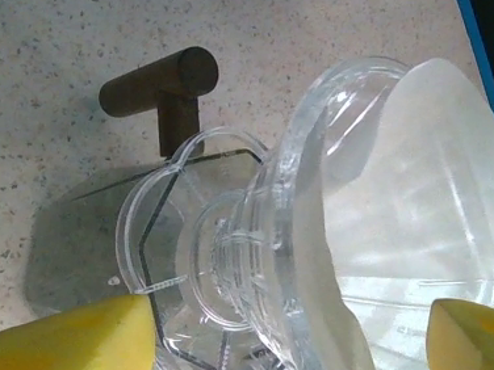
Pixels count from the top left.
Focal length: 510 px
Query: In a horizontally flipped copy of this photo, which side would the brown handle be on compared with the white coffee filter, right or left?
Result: Right.
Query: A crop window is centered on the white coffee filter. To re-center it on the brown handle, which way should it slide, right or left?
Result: Left.
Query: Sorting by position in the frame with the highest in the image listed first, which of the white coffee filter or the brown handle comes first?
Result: The brown handle.
